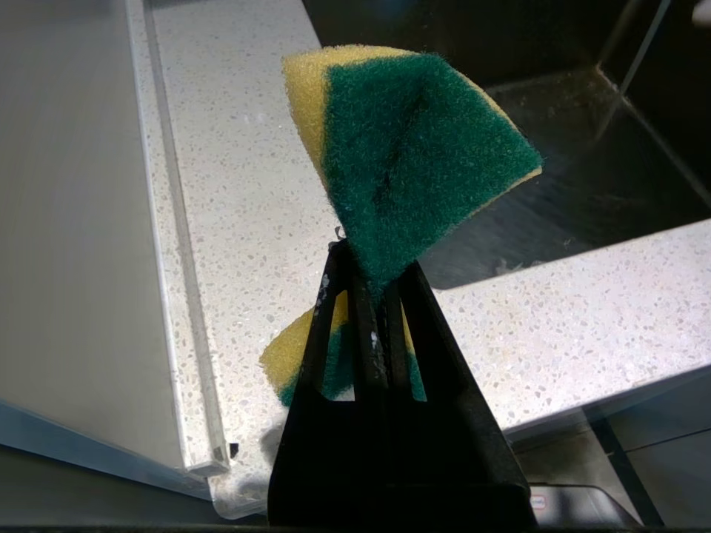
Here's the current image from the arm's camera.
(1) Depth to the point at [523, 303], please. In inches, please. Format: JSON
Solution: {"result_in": 14.4}
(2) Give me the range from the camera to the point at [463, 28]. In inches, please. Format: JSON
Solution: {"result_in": 28.2}
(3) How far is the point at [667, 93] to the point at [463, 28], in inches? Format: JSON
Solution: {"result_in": 12.0}
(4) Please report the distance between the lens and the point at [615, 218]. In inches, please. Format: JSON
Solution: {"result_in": 25.7}
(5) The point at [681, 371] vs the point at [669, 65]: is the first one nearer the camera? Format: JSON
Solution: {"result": true}
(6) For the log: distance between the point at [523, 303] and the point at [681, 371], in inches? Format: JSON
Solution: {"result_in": 4.5}
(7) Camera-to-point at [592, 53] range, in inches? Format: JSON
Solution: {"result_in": 31.6}
